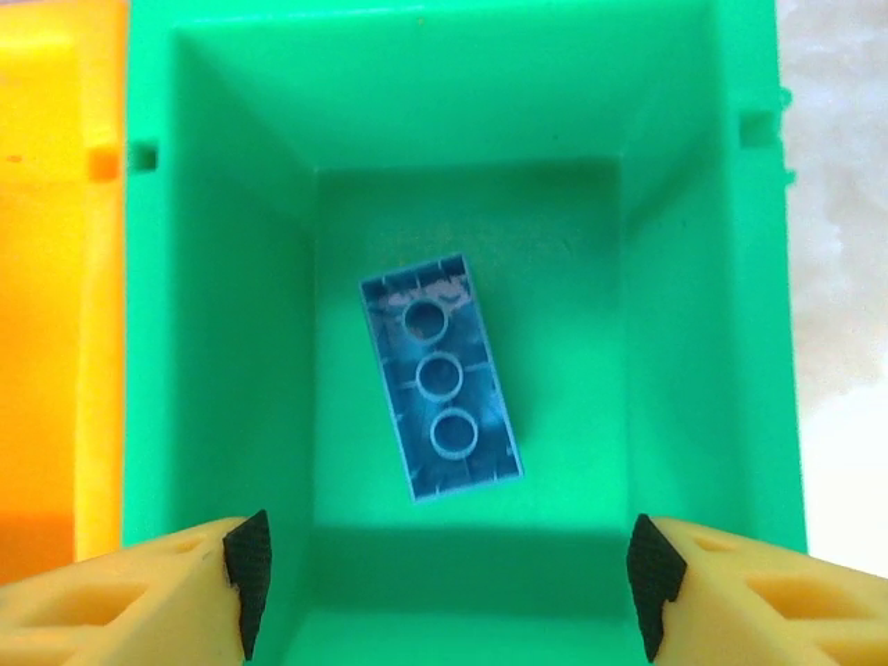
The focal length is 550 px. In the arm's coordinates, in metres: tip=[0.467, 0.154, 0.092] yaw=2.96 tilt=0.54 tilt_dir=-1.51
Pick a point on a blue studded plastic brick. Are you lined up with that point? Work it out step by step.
Blue studded plastic brick: pixel (426, 326)
Where the gripper would land: (475, 484)
Error right in the image: about -0.013 m
Error up in the image: about 0.043 m
Image right, in the arm's axes = (cos(yaw), sin(yaw)) = (cos(2.96), sin(2.96)) = (-0.984, 0.181)
Image up, in the arm's axes = (-sin(yaw), cos(yaw)) = (-0.181, -0.984)
Move = error right * image right + error up * image up = -0.013 * (-0.984, 0.181) + 0.043 * (-0.181, -0.984) = (0.005, -0.045) m
Target = tip + move = (0.467, 0.154) + (0.005, -0.045) = (0.472, 0.109) m
Length of the move = sqrt(0.005^2 + (-0.045)^2) = 0.045 m
Lined up (within 0.02 m)? 0.045 >= 0.02, so no
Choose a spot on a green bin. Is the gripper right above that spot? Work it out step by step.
Green bin: pixel (587, 146)
Where the gripper would land: (475, 484)
Error right in the image: about 0.032 m
Error up in the image: about 0.095 m
Image right, in the arm's axes = (cos(yaw), sin(yaw)) = (cos(2.96), sin(2.96)) = (-0.984, 0.181)
Image up, in the arm's axes = (-sin(yaw), cos(yaw)) = (-0.181, -0.984)
Move = error right * image right + error up * image up = 0.032 * (-0.984, 0.181) + 0.095 * (-0.181, -0.984) = (-0.049, -0.088) m
Target = tip + move = (0.467, 0.154) + (-0.049, -0.088) = (0.418, 0.066) m
Length of the move = sqrt((-0.049)^2 + (-0.088)^2) = 0.101 m
Lined up (within 0.02 m)? 0.101 >= 0.02, so no
